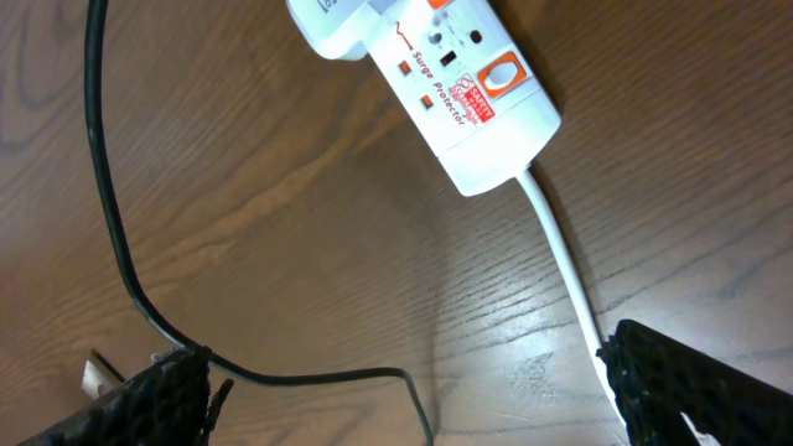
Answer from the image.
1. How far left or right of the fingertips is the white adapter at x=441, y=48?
right by 2.5 cm
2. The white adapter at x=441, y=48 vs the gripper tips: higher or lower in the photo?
higher
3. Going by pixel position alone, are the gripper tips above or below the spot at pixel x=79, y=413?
above
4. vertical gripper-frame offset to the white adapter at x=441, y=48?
up by 6.6 cm
